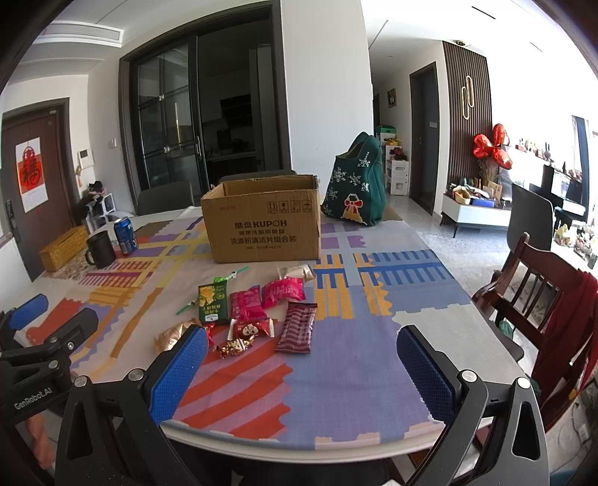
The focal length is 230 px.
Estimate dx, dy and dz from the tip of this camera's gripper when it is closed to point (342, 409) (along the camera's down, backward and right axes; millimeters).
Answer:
(123, -72, 41)

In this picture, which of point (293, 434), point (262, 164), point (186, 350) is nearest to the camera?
point (186, 350)

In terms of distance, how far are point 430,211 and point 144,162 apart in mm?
3366

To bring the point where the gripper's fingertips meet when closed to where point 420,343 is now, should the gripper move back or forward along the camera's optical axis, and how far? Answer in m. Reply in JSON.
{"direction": "back", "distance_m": 0.046}

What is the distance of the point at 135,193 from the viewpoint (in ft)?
5.575

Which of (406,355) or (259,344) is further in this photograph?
(259,344)

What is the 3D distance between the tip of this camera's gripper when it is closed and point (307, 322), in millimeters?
192

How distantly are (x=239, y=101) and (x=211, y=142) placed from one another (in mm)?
1005

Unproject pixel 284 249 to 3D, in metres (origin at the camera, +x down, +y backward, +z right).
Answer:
(-0.016, -0.459, -0.036)

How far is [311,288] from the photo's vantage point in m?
0.392

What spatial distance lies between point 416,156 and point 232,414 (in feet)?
12.683

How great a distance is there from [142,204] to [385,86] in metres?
4.648

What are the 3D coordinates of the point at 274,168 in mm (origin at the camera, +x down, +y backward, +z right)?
(-719, -1757, -229)

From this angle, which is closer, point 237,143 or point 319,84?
point 319,84

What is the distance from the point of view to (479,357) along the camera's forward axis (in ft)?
0.733

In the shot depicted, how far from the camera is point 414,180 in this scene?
128.46 inches

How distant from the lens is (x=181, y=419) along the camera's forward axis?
182mm

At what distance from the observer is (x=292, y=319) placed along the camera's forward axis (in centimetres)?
31.9

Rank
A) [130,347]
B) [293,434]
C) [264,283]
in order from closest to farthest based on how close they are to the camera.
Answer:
[293,434], [130,347], [264,283]

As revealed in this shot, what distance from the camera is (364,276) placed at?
1.360 ft

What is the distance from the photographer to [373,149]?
0.550 m

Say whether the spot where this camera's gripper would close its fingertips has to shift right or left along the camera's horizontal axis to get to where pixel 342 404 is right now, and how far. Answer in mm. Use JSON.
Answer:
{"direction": "right", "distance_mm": 41}

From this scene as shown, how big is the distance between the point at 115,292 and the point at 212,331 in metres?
0.309

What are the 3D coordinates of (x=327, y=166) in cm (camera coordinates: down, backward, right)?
(-64.8, -154.9, 18.1)

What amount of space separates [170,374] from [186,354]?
1.5 centimetres

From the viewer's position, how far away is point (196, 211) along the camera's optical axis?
0.879 m

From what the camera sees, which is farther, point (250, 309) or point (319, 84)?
point (319, 84)
